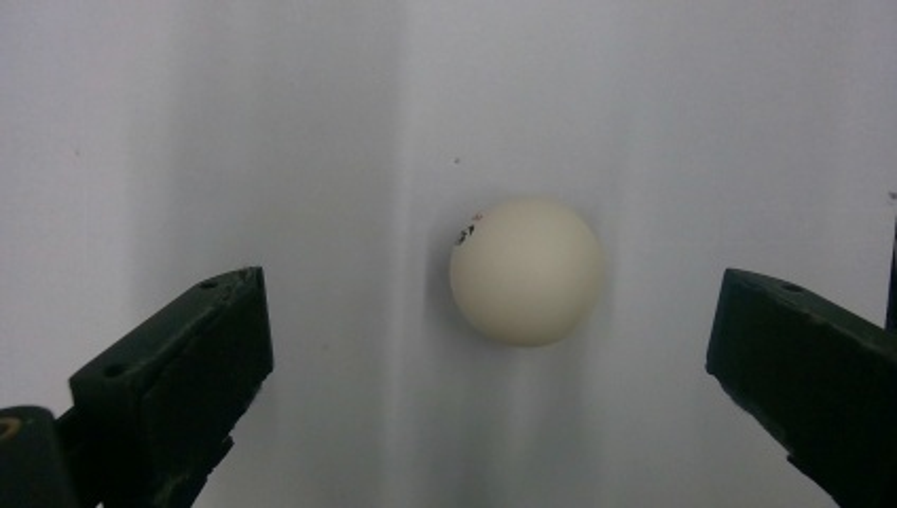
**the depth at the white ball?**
112 millimeters

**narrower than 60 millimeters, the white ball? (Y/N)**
Y

